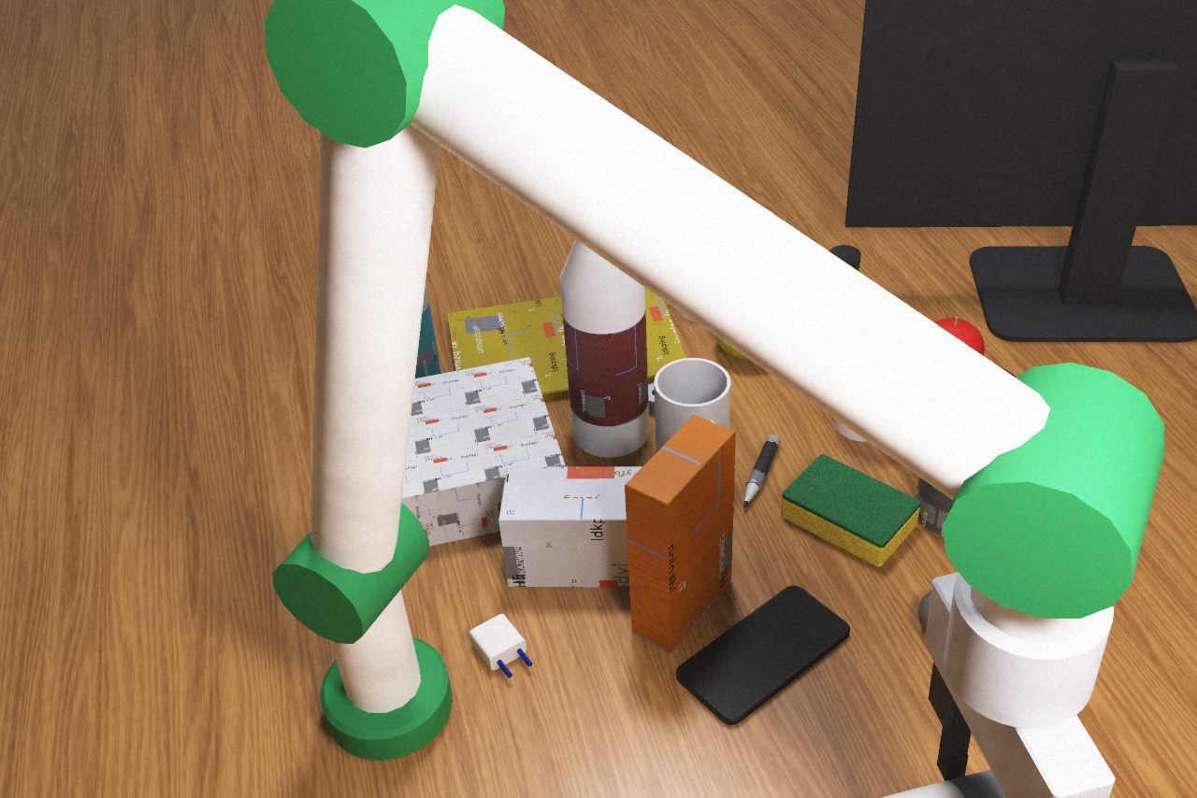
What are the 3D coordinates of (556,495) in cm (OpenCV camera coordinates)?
(-3.5, 8.1, 104.7)

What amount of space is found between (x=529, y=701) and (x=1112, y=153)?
30.31 inches

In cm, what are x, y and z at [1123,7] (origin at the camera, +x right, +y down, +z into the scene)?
(48.5, -36.2, 114.9)

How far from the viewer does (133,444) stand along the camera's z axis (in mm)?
1252

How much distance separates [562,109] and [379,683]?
1.750 ft

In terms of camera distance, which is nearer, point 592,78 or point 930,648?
point 930,648

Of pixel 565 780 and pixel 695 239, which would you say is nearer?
pixel 695 239

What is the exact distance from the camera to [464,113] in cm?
54.2

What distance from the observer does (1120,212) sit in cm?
125.9

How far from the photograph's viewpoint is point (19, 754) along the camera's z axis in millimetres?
976

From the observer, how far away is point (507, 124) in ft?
1.762

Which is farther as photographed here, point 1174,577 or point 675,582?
point 1174,577

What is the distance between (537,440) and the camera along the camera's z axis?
1.127 meters

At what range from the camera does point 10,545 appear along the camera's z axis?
45.36 inches

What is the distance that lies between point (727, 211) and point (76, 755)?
2.409 feet

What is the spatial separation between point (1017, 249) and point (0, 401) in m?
1.128

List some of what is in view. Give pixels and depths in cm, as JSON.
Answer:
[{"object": "marker", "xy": [761, 467], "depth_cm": 116.2}, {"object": "box", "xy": [680, 531], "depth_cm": 94.4}]

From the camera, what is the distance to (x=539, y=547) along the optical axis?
3.438 ft
